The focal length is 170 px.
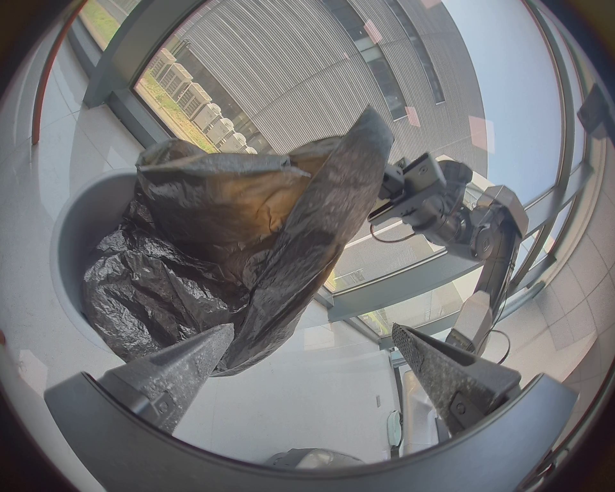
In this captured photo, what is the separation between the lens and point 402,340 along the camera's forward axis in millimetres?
78

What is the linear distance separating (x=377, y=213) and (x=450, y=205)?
11.1 centimetres

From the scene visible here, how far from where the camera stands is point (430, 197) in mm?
162

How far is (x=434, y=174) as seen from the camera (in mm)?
132

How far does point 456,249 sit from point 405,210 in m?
0.136

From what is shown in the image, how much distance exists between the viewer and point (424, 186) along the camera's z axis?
142 mm

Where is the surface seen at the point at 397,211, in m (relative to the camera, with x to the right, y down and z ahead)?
(0.104, -0.041, 0.176)

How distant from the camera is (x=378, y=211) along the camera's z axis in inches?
7.63

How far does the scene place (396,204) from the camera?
0.562 feet

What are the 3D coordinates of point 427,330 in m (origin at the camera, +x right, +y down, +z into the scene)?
(1.443, 1.010, 1.600)

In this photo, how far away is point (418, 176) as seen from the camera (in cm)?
15.0

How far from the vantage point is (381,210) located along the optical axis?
19.0 centimetres

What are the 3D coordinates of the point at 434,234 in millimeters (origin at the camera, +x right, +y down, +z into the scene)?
(174, -16, 192)

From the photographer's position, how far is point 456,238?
0.196 m
